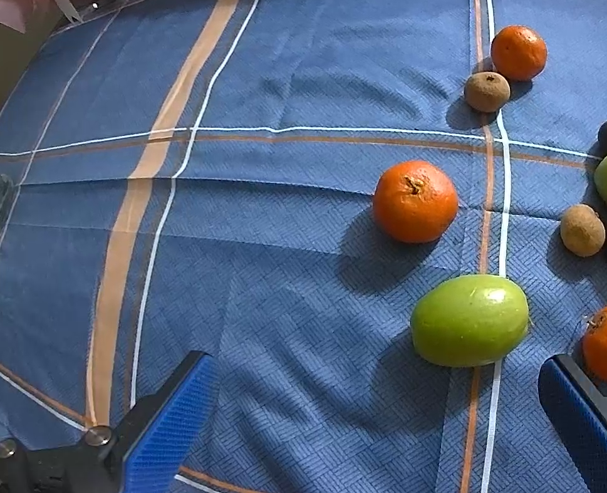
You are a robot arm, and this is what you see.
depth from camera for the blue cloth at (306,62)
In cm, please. Its depth is about 24.7 cm.
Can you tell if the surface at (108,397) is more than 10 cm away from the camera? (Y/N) Y
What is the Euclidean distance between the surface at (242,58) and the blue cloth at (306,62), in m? I get 0.057 m.
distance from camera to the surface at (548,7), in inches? 8.2 in from the camera.
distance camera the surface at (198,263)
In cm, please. Looks like 21.8 cm.
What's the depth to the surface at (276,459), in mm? Close to 168 mm.
